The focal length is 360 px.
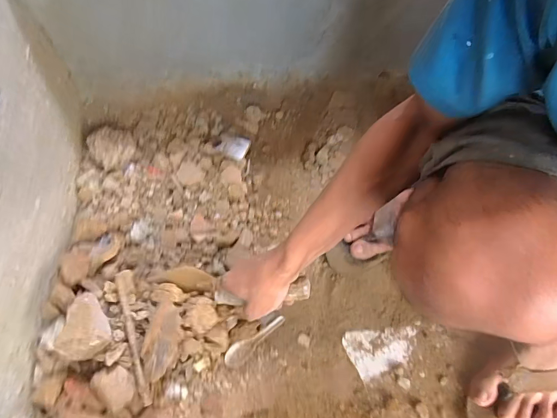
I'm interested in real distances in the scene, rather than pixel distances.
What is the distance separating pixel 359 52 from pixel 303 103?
16.1 cm

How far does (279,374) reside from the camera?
58.8 centimetres

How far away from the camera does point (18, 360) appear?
0.476 meters

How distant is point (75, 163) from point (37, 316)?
0.265 m

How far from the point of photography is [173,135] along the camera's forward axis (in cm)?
71.2

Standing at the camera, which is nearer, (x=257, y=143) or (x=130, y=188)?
(x=130, y=188)

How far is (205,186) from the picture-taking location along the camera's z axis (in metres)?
0.660

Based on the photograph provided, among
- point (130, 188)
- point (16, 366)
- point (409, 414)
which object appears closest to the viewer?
point (16, 366)

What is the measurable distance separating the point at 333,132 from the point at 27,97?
20.20 inches

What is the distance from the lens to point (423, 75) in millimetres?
330

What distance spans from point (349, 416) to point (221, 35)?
66.7 cm

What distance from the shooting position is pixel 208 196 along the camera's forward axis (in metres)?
0.657

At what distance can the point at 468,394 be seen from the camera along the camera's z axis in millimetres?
557

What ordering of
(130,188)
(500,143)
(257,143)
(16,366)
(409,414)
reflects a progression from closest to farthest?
(500,143)
(16,366)
(409,414)
(130,188)
(257,143)

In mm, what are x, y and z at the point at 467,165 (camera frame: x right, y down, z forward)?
(160, -37, 301)

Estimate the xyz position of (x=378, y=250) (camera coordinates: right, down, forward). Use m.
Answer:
(0.177, 0.072, 0.629)

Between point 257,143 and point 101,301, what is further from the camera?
point 257,143

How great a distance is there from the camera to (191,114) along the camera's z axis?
72.1 cm

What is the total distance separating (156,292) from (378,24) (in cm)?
55.7

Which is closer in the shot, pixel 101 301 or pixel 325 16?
pixel 101 301

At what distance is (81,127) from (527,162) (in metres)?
0.690

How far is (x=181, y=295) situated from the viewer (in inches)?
21.44

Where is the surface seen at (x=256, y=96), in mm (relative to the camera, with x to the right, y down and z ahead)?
(-44, -231, 737)
